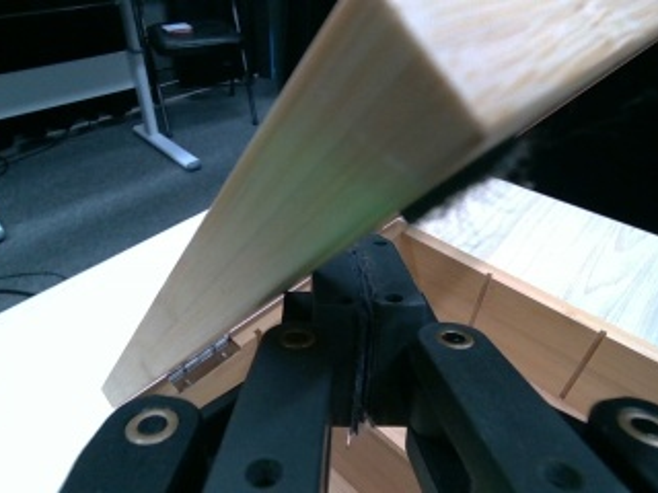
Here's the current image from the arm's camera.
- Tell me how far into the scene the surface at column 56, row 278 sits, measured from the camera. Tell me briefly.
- Close to 1.32m.
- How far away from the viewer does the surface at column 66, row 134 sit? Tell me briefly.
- Somewhere near 2.12m.
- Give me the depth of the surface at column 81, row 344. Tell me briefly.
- Approximately 0.33m.
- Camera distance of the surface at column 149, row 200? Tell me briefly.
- 1.68m.
